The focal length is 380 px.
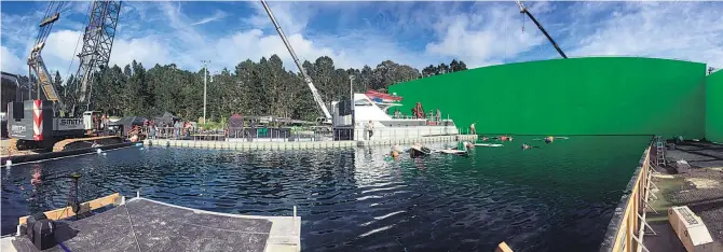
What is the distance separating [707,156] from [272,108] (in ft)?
185

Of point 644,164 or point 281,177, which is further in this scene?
point 281,177

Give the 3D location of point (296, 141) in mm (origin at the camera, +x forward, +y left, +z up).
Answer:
(34219, 5892, -1412)

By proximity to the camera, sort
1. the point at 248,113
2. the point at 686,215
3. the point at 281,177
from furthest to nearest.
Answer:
the point at 248,113 → the point at 281,177 → the point at 686,215

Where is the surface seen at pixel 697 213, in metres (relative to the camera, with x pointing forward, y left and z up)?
(10.46, -9.27, -2.43)

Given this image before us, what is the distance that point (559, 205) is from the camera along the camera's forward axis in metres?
12.2

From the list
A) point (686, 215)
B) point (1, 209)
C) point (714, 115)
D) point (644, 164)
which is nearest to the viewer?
point (686, 215)

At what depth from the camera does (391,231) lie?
9.52 meters

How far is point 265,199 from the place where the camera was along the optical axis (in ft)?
43.2

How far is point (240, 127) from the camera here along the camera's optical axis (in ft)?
123

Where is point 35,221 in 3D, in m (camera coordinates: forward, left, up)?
(4.97, 4.28, -1.25)

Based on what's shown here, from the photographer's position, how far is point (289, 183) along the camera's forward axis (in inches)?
642

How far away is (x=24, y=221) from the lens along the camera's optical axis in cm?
585

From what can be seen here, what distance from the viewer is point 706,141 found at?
3772cm

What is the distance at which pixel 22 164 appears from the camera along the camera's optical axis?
19.5 m

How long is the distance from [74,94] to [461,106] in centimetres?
5301

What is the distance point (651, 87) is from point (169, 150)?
53.5m

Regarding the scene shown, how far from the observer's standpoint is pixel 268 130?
37.3 meters

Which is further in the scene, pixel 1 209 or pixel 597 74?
pixel 597 74

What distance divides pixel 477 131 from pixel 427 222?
51.6 metres

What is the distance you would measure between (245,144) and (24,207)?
21.3m

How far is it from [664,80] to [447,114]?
2842cm

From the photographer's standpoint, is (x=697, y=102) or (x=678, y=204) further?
(x=697, y=102)
